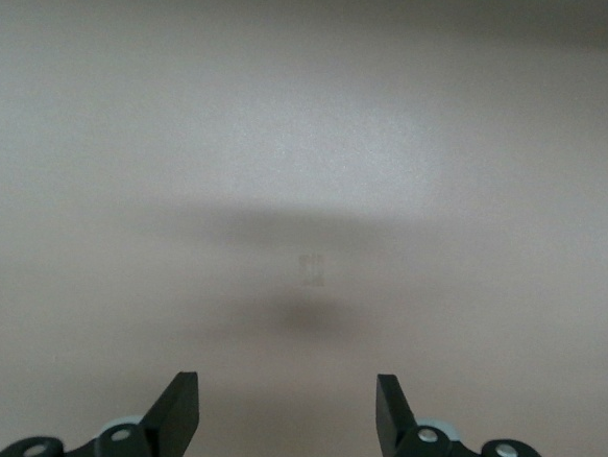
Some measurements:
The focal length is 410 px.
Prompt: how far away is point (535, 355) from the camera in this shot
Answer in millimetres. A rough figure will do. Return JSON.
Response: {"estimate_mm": 370}

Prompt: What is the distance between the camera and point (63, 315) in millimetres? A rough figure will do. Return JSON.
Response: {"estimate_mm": 378}

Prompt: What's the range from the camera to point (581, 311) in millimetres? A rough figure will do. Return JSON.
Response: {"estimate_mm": 364}

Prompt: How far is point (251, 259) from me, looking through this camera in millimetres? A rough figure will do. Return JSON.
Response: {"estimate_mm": 367}

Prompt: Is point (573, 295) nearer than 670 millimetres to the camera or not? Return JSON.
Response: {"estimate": true}

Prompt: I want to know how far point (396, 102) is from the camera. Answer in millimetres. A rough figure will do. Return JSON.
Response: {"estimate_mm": 348}

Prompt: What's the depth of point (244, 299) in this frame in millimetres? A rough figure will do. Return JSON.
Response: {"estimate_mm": 372}

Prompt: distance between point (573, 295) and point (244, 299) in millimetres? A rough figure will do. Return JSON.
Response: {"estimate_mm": 302}

